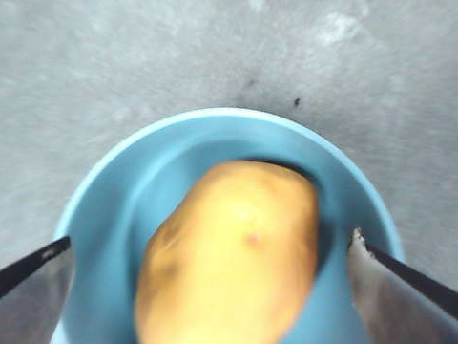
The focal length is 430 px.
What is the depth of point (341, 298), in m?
0.18
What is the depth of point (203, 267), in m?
0.15
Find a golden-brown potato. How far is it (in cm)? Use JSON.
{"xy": [233, 261], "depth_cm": 14.6}
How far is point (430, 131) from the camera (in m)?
0.21
